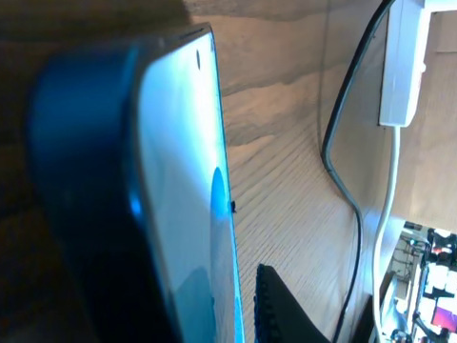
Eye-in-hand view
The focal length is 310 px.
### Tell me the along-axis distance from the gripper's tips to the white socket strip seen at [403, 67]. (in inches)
8 in

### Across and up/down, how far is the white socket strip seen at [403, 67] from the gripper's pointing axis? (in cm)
15 cm right, 4 cm up

